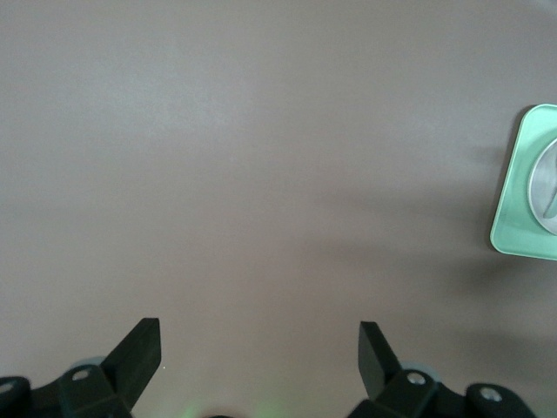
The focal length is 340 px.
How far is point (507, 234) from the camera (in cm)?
61.3
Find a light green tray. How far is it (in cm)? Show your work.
Location: (517, 234)
Edges: (523, 116), (523, 255)
Size in pixels = 255 - 116 = 139 px
True size ~ 25.2 cm
Depth = focal length * true size / size in pixels = 340 * 25.2 / 139 = 61.6 cm
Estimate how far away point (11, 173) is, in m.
0.585
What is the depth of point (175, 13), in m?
0.540
